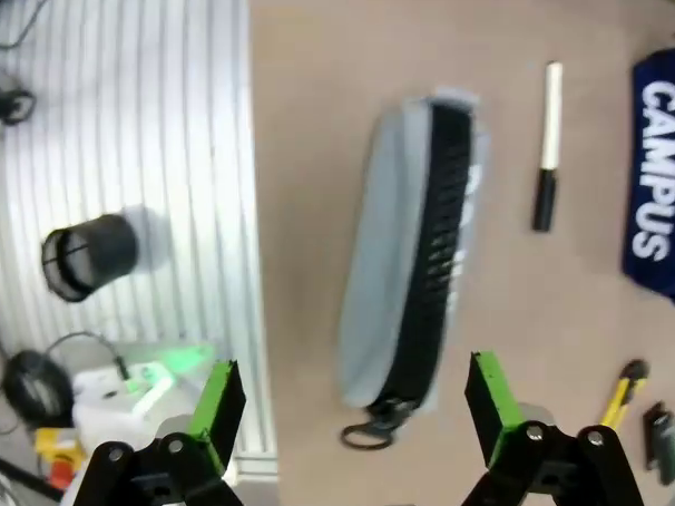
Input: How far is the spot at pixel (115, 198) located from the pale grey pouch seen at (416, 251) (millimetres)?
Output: about 395 mm
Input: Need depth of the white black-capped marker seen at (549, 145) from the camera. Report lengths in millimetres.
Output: about 283 mm
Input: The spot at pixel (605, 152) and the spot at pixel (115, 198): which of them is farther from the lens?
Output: the spot at pixel (115, 198)
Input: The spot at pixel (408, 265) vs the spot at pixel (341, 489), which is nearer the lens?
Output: the spot at pixel (408, 265)
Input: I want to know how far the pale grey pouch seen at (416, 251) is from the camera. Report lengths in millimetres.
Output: about 222 mm
